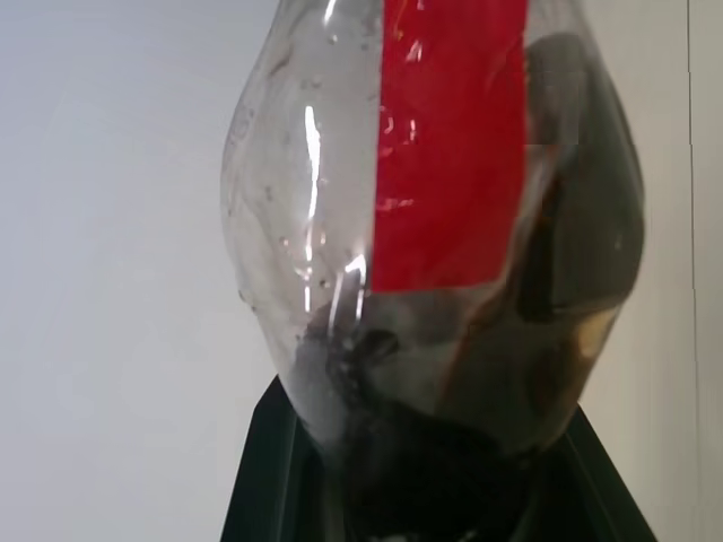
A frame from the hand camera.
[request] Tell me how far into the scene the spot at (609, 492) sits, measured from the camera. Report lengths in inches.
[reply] About 2.5 inches from the camera.
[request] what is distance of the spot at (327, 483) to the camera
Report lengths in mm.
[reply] It's 65 millimetres away.
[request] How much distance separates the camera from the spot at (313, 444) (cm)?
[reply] Roughly 6.5 centimetres from the viewpoint.
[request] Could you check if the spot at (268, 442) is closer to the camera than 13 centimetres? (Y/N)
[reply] Y
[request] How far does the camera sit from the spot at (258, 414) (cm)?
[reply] Roughly 6.8 centimetres from the viewpoint.
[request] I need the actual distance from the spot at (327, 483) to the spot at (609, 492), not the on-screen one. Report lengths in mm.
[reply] Close to 41 millimetres.
